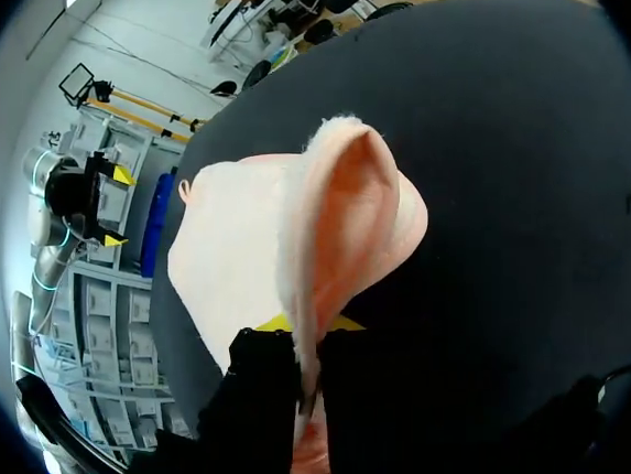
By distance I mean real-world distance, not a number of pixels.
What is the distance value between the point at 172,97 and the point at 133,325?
2.233 metres

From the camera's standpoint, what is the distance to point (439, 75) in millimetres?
113

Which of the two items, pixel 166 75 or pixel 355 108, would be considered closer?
pixel 355 108

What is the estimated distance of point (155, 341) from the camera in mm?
543

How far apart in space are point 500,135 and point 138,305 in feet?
7.781

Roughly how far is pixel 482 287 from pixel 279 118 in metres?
0.256

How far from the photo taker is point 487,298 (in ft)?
0.277

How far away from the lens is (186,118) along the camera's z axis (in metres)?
1.861

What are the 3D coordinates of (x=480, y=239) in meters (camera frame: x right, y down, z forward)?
(0.080, 0.002, 0.092)

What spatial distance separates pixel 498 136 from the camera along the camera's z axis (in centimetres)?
8.7

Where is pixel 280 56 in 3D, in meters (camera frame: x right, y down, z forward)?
(-0.324, -1.668, 1.663)

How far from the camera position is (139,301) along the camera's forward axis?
1596mm

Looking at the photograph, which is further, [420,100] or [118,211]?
[118,211]

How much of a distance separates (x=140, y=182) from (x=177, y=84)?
106.9 centimetres

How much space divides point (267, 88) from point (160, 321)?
616 mm

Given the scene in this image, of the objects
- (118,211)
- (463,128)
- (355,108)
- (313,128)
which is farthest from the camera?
(118,211)

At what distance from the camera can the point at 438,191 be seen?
11.1 centimetres

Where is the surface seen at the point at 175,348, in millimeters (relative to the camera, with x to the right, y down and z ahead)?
(-289, 236, 379)

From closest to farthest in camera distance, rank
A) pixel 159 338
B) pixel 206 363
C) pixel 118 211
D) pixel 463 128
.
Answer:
pixel 463 128
pixel 206 363
pixel 159 338
pixel 118 211

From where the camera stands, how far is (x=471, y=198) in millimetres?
97

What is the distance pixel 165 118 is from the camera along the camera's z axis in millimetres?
1734

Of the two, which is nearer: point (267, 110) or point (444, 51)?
point (444, 51)

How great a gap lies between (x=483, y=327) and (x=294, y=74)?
0.320 metres
